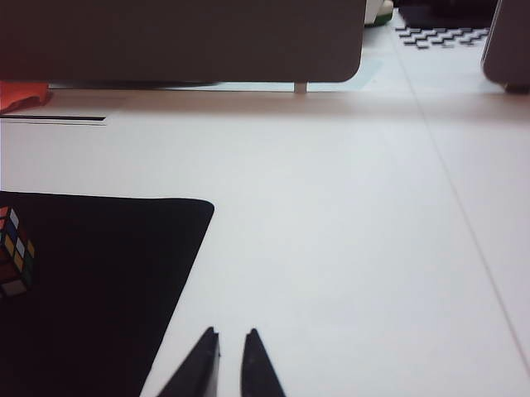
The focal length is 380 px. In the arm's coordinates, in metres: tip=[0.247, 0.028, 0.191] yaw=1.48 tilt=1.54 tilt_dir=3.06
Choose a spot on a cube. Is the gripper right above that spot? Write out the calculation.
Cube: at (14, 251)
Where the gripper would land: below the image
Error right in the image ≈ -0.215 m
Error up in the image ≈ 0.177 m
Image right, in the arm's axes = (cos(yaw), sin(yaw)) = (cos(1.48), sin(1.48)) = (0.091, 0.996)
Image up, in the arm's axes = (-sin(yaw), cos(yaw)) = (-0.996, 0.091)
Move = error right × image right + error up × image up = -0.215 × (0.091, 0.996) + 0.177 × (-0.996, 0.091) = (-0.196, -0.198) m
Target = tip + move = (0.247, 0.028) + (-0.196, -0.198) = (0.051, -0.170) m
Distance to move = √((-0.196)² + (-0.198)²) = 0.279 m
Lined up (within 0.02 m)? 0.279 ≥ 0.02, so no
